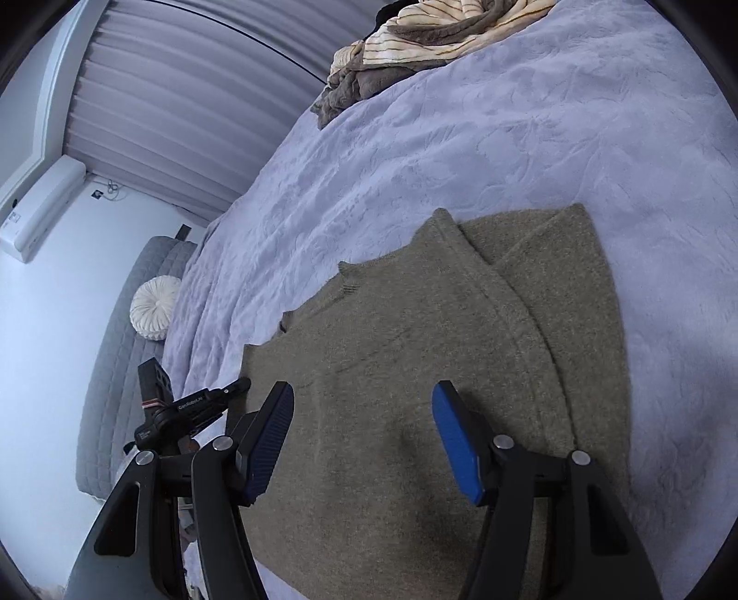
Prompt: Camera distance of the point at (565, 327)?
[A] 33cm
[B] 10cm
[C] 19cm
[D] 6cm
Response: [B]

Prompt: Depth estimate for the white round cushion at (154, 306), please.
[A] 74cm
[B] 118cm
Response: [B]

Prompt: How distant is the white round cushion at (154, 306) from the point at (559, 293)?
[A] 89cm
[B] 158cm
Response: [B]

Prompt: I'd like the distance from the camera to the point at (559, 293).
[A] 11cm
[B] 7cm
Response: [A]

